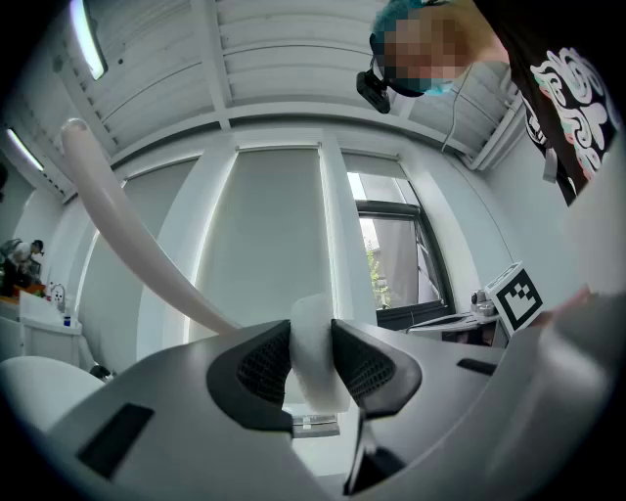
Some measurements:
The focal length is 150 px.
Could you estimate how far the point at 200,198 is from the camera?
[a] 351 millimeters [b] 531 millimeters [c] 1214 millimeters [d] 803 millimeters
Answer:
[d]
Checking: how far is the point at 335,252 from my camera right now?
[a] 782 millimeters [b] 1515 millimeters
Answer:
[a]
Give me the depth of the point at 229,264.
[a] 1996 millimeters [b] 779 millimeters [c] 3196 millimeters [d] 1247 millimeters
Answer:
[b]
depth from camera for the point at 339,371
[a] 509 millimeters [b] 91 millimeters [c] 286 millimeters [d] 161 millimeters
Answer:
[b]
